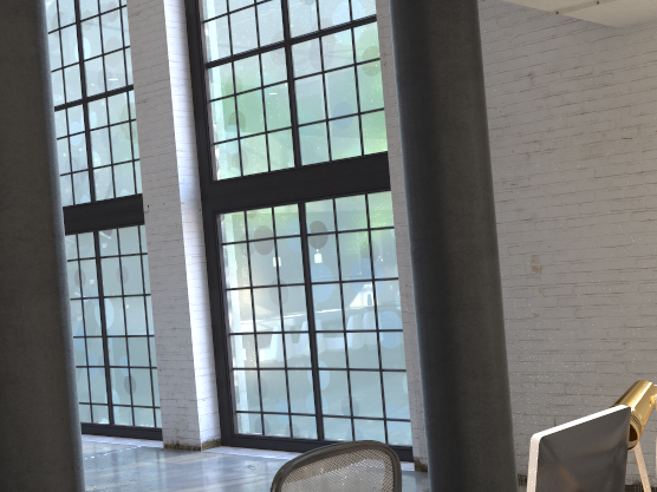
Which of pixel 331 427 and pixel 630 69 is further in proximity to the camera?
pixel 331 427

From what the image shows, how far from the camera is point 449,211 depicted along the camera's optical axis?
610 cm

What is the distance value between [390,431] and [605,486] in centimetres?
600

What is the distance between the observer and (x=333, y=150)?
351 inches

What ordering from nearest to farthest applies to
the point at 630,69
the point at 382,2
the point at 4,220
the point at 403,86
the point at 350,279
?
the point at 4,220
the point at 403,86
the point at 630,69
the point at 382,2
the point at 350,279

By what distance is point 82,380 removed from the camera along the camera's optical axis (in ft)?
37.6

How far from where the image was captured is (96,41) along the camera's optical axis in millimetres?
11011

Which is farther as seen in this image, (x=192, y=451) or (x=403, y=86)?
(x=192, y=451)

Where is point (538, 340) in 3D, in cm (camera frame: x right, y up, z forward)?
(146, -66, 732)

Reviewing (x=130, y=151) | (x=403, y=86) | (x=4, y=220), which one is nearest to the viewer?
(x=4, y=220)

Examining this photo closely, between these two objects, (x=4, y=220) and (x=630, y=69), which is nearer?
(x=4, y=220)

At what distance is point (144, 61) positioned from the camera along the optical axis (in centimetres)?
1001

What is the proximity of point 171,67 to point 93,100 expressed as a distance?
65.1 inches

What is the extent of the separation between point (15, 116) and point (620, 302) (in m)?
4.42

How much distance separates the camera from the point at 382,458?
3405mm

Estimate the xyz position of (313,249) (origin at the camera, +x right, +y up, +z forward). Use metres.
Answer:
(-0.13, -0.03, 9.11)

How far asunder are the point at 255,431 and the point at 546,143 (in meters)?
4.08

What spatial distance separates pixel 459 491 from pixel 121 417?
576 centimetres

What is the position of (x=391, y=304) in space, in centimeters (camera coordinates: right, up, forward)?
(51, -48, 856)

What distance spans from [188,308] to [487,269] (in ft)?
14.0

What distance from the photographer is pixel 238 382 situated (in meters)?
9.81

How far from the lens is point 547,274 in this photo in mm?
7257

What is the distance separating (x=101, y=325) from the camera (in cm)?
1114
